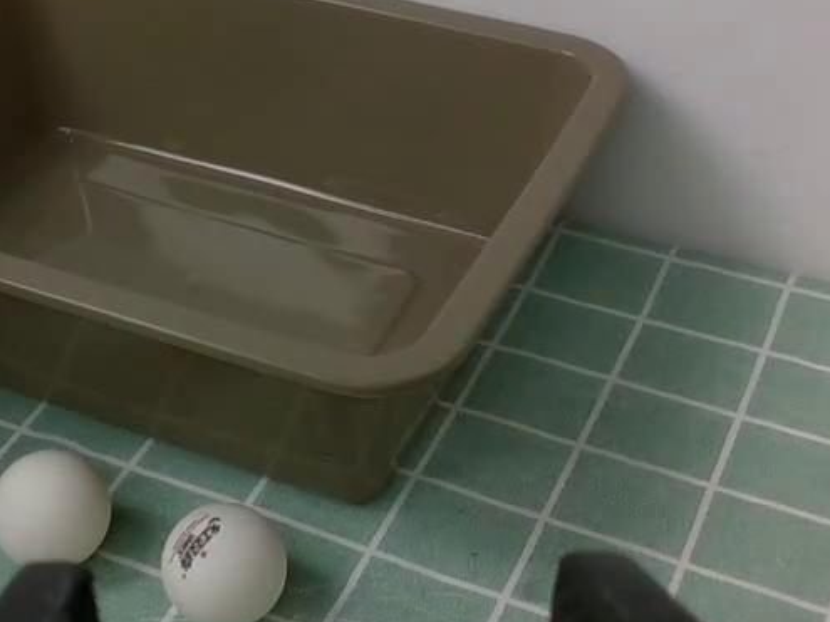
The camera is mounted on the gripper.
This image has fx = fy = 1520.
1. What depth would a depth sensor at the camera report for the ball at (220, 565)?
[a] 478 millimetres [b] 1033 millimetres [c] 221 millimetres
a
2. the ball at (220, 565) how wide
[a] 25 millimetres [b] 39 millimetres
b
